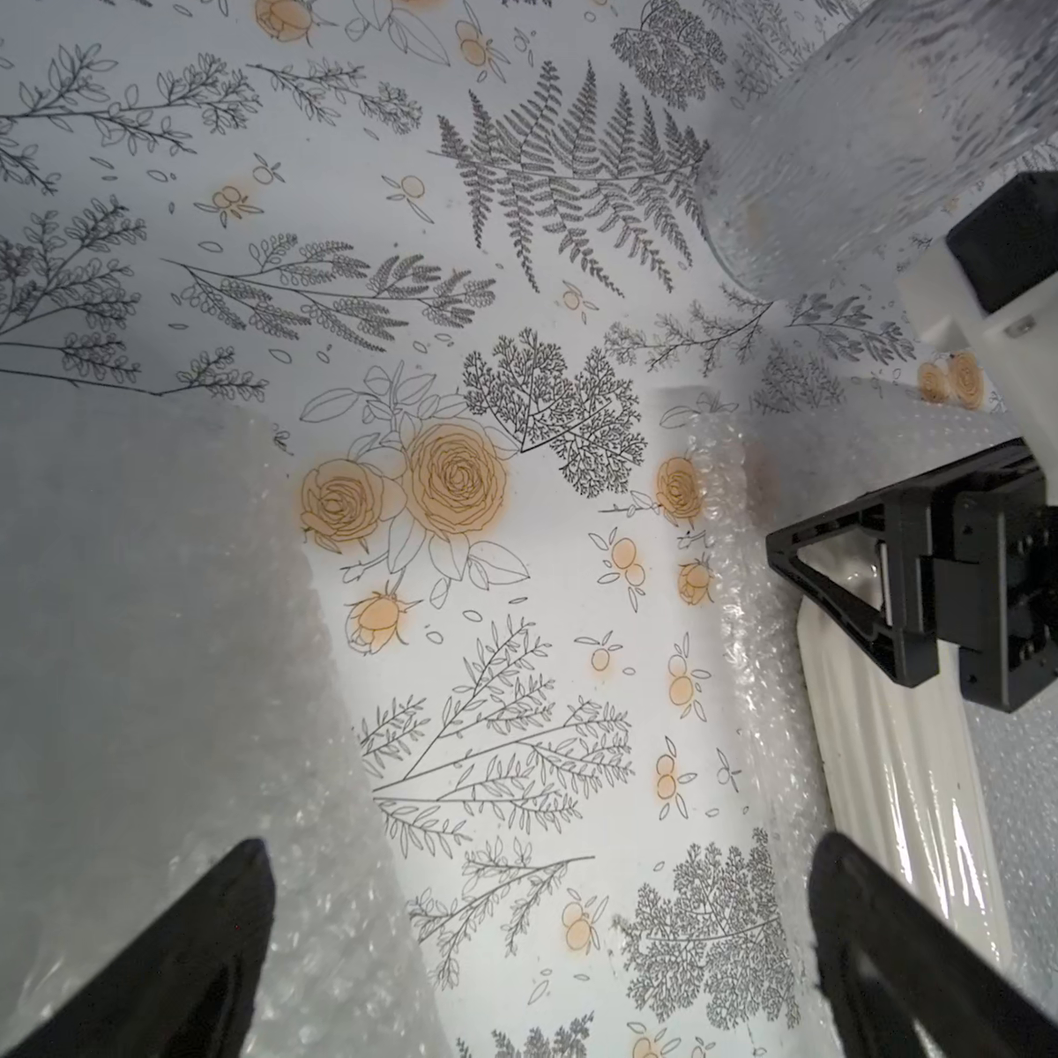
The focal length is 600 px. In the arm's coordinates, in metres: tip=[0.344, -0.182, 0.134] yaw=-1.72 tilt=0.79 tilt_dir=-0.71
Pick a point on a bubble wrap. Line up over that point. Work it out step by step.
Bubble wrap: pixel (81, 703)
Going straight down, the gripper lands at: (369, 749)
Error right in the picture ≈ -0.067 m
Error up in the picture ≈ 0.023 m
Picture right, in the arm's axes = (cos(yaw), sin(yaw)) = (cos(-1.72), sin(-1.72)) = (-0.149, -0.989)
Picture up, in the arm's axes = (-sin(yaw), cos(yaw)) = (0.989, -0.149)
Move = error right × picture right + error up × picture up = -0.067 × (-0.149, -0.989) + 0.023 × (0.989, -0.149) = (0.033, 0.063) m
Target = tip + move = (0.344, -0.182) + (0.033, 0.063) = (0.377, -0.119) m
Distance to move = √(0.033² + 0.063²) = 0.071 m
Lined up to begin with (within 0.02 m)? 0.071 ≥ 0.02, so no
